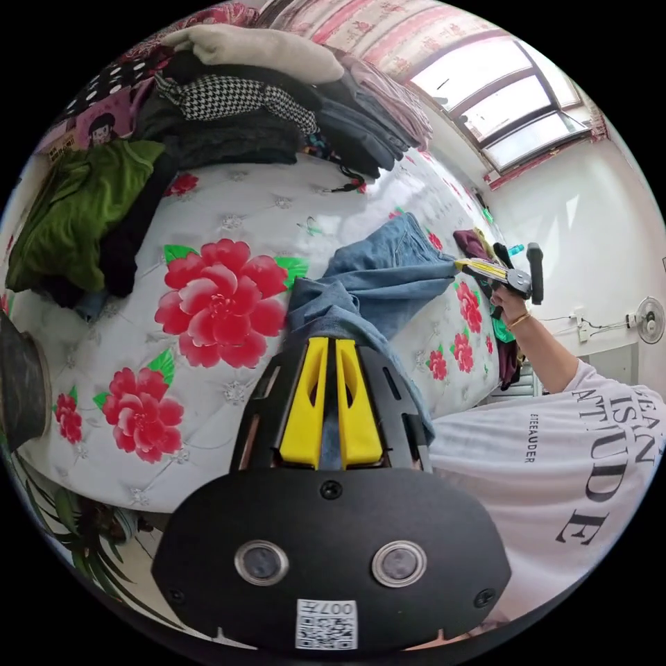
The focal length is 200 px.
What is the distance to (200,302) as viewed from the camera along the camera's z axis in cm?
23.9

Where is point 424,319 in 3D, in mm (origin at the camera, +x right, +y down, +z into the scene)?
(231, -50, 470)

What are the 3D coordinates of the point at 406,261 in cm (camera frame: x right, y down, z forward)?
(18.1, -19.4, 45.4)

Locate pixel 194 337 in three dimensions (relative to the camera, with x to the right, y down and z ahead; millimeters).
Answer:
(-193, -2, 230)

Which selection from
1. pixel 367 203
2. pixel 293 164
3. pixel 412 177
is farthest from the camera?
pixel 412 177

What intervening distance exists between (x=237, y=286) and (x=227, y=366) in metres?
0.121

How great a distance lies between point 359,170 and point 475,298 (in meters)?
0.663

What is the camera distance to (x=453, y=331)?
21.03 inches

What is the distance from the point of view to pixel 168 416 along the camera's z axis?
191mm

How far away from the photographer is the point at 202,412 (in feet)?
0.712

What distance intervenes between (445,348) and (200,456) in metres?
0.589

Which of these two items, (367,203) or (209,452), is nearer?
(209,452)

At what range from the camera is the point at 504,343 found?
2.374ft

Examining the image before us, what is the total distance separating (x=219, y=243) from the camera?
0.864 ft

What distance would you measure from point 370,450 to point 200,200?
433mm

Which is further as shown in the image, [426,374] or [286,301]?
[426,374]

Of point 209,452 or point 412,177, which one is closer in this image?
point 209,452

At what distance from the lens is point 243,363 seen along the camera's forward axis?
0.846 feet

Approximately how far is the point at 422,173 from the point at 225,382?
1.309 meters

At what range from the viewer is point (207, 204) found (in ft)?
0.846

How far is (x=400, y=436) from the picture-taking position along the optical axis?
0.218 feet

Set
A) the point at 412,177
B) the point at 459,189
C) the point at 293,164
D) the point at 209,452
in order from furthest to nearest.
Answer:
the point at 459,189 → the point at 412,177 → the point at 293,164 → the point at 209,452

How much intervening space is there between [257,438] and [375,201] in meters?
0.632
